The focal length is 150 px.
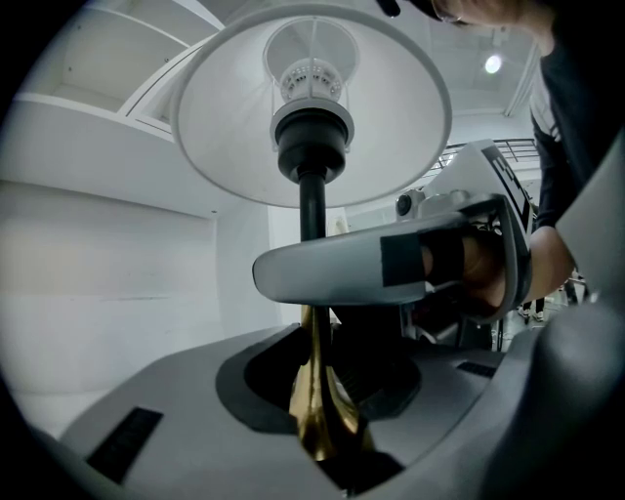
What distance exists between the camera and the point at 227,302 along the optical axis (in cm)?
35.1

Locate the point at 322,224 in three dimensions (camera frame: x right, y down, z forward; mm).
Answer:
(5, -16, 88)

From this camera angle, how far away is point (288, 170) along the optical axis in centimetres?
9.6

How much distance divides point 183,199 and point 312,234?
0.373 meters

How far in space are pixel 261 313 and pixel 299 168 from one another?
289 mm

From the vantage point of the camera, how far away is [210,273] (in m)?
0.379

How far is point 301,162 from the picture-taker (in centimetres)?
8.8

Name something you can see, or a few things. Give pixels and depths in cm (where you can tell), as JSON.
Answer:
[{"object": "socket", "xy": [311, 132], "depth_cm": 8.2}, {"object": "gold stem", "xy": [319, 410]}]

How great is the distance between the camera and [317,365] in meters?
0.087

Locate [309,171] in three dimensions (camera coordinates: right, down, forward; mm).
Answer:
(-3, -53, 92)

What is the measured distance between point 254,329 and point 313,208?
0.320 metres

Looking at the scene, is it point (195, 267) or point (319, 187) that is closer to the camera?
point (319, 187)

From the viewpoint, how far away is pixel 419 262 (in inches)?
1.65

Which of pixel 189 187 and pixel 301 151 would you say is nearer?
pixel 301 151

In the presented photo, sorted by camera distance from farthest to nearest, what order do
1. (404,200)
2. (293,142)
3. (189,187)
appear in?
(189,187) > (404,200) > (293,142)

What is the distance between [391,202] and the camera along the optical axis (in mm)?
3000

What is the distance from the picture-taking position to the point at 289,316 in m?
0.272

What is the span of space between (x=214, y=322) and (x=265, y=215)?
34.3 centimetres
